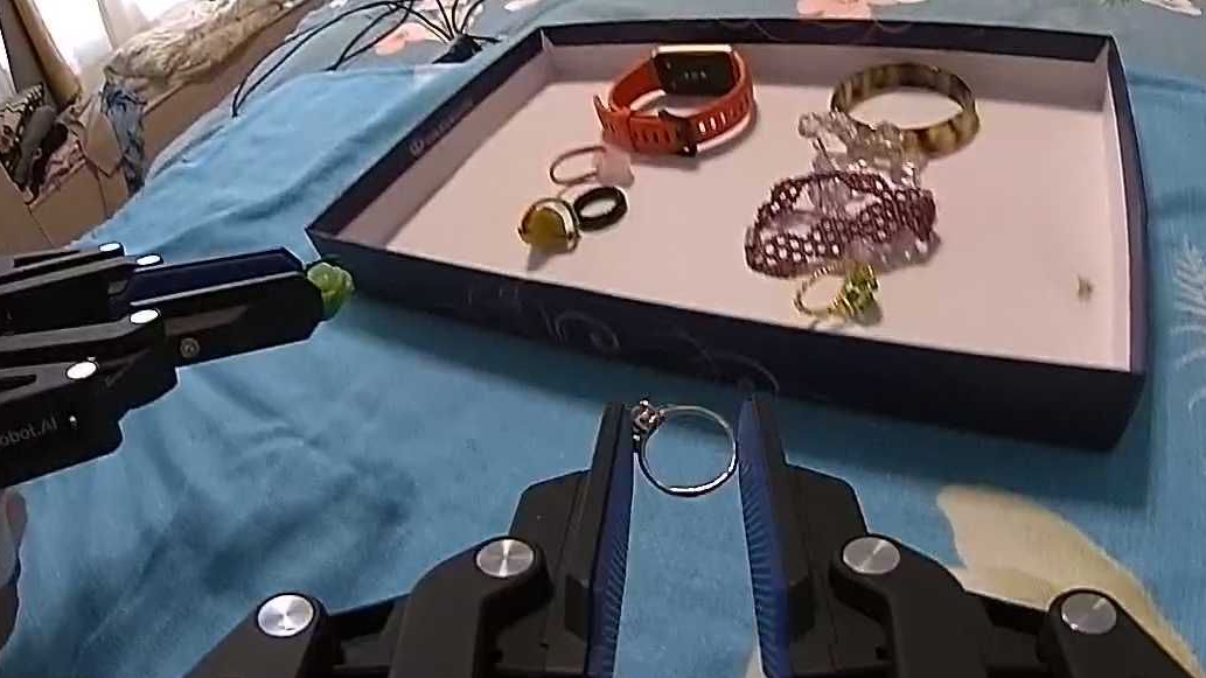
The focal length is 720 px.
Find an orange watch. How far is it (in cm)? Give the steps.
Location: (680, 69)
Edges: (615, 143), (742, 58)
Size in the image = √((742 − 615)² + (143 − 58)²) = 153 px
Physical size ≈ 7.0 cm
Distance = focal length × physical size / size in the image = 720 × 7.0 / 153 = 32.9 cm
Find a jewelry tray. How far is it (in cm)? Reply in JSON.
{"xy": [1017, 327], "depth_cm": 19.5}
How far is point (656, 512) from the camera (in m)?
0.18
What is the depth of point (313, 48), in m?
0.91
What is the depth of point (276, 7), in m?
2.01
